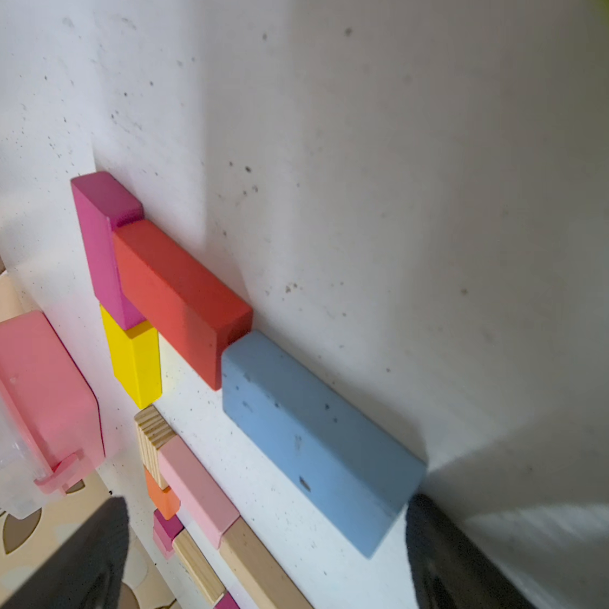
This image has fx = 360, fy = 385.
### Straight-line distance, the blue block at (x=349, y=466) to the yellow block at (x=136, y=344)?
4.9 in.

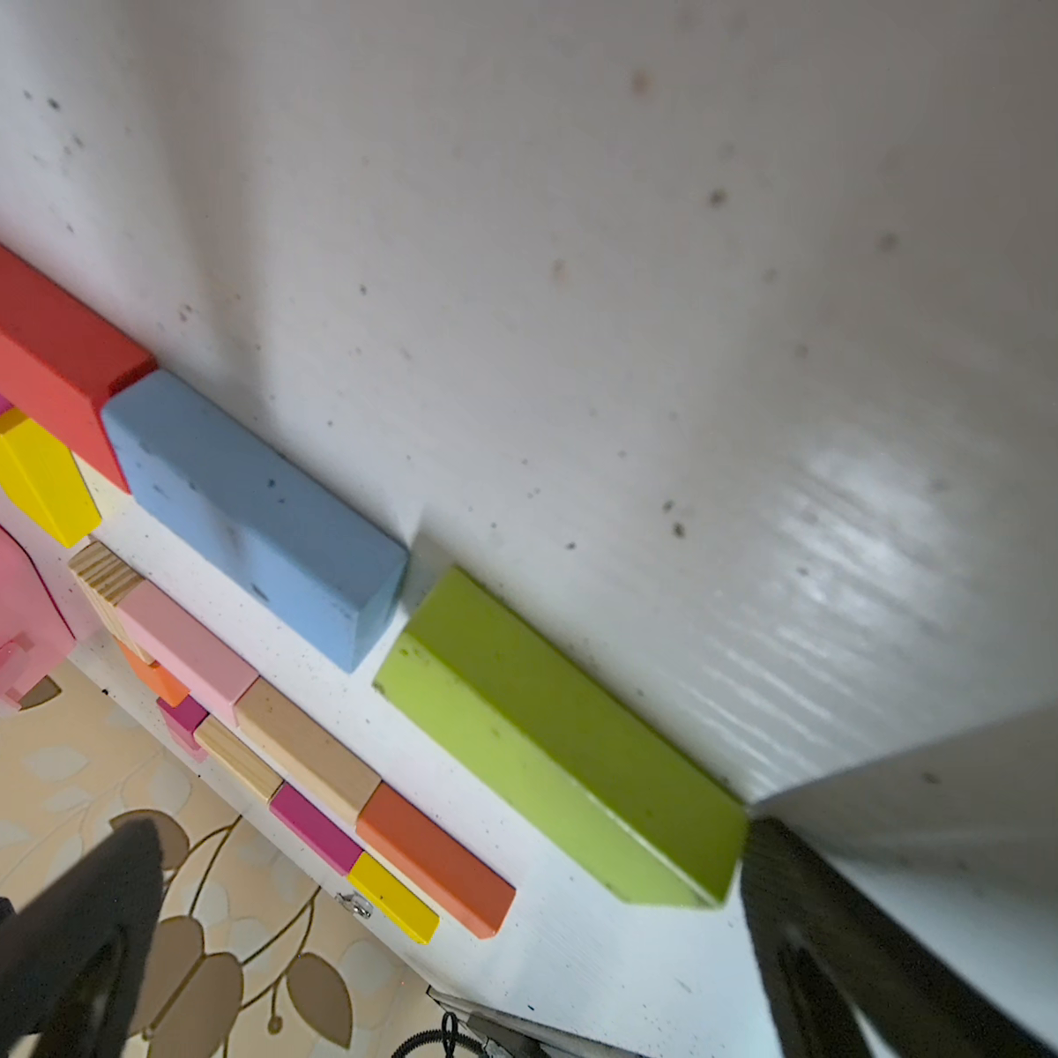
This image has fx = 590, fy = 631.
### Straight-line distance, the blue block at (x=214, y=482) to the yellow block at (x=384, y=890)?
12.3 in.

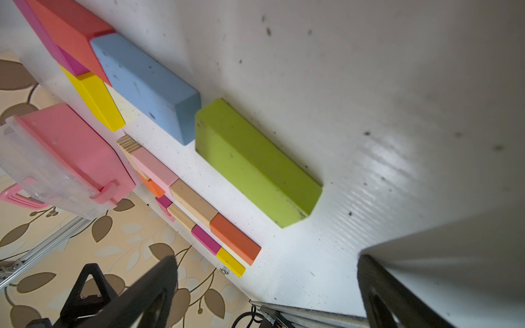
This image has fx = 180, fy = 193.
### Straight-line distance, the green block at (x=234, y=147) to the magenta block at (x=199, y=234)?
11.8 in.

